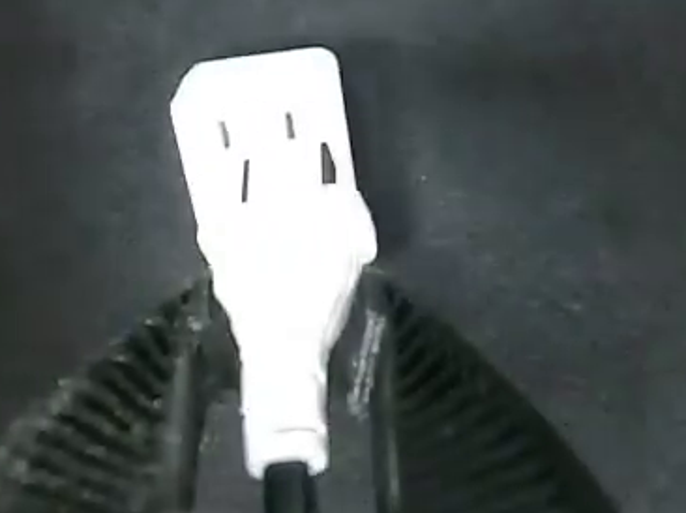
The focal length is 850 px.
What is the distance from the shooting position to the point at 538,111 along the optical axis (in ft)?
0.546

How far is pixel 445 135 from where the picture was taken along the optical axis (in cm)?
17.0

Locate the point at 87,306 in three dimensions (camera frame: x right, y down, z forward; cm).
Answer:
(-5.8, 1.1, 19.6)

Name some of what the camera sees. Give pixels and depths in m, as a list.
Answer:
- white socket (263,143): 0.147 m

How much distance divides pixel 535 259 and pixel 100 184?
0.094m

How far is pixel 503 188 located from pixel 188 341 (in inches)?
3.36

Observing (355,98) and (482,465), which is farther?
(355,98)

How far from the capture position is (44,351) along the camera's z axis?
20.3 centimetres

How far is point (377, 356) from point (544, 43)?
7.8 cm

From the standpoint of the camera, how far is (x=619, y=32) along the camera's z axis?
157 mm

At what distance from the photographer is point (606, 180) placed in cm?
17.3

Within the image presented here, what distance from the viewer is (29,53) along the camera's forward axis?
16.5cm

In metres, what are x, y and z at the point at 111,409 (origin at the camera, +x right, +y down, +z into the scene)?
(-0.027, 0.018, 0.100)

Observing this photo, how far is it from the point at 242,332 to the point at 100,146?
0.073m

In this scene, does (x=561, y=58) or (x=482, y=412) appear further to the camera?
(x=561, y=58)

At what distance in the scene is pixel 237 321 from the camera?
12.2cm

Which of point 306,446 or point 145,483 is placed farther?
point 306,446

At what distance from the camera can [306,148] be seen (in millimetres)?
144
